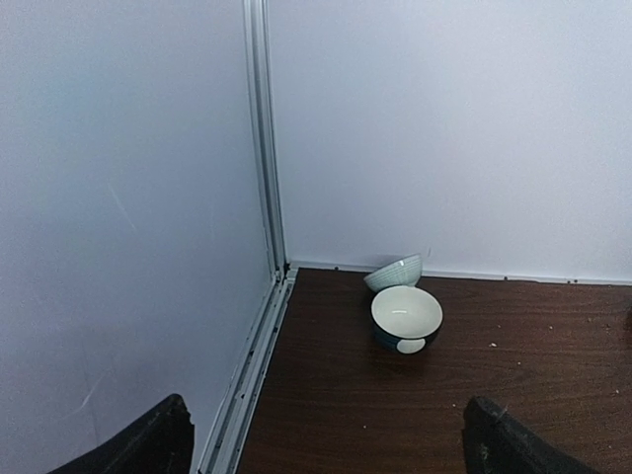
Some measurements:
Out of the spot at column 118, row 120 and the spot at column 376, row 95, the one further from the camera is the spot at column 376, row 95.
Between the spot at column 337, row 453 and the spot at column 192, row 430, the lens is nearest to the spot at column 192, row 430.
Measured from the camera, the spot at column 513, row 374 is 43.6 centimetres away.
The spot at column 198, row 20 has a depth from the camera of 31.3 centimetres.
From the lens, the spot at column 336, row 146 is about 56.7 centimetres away.
The segment joining the spot at column 192, row 430 and the spot at column 198, row 20 has a length of 41.0 centimetres.
